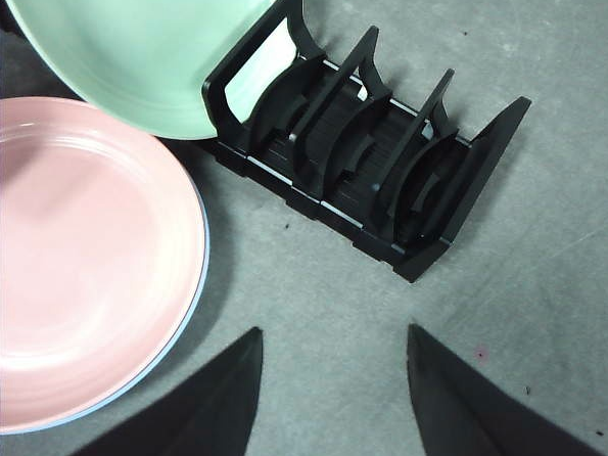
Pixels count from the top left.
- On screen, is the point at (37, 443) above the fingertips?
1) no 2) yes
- 1
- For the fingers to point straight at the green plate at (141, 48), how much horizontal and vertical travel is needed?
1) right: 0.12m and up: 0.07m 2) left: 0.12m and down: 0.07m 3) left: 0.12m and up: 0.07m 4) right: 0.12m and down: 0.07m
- 3
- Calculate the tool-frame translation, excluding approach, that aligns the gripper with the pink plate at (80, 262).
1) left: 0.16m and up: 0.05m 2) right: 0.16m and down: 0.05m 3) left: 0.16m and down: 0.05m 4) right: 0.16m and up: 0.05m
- 3
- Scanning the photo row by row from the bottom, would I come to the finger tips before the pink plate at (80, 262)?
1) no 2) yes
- 2
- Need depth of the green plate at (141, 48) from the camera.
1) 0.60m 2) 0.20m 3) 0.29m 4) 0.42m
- 3
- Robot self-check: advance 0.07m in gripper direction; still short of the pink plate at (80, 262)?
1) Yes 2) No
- 1
